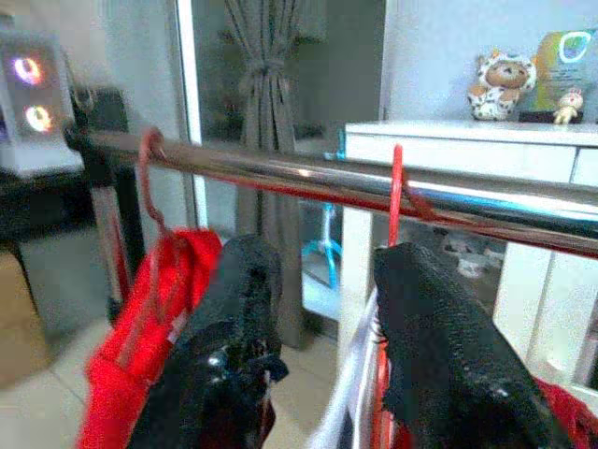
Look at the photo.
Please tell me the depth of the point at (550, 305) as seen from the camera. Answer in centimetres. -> approx. 63.1 centimeters
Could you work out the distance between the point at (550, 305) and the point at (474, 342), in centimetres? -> approx. 70.2 centimeters
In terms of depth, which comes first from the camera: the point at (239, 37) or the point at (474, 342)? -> the point at (474, 342)
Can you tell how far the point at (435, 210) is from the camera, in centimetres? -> approx. 18.0 centimeters
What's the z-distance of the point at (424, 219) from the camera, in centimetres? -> approx. 18.8 centimeters
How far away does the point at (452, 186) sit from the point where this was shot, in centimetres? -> approx. 17.2 centimeters
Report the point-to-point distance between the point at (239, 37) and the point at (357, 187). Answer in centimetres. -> approx. 116.1 centimeters
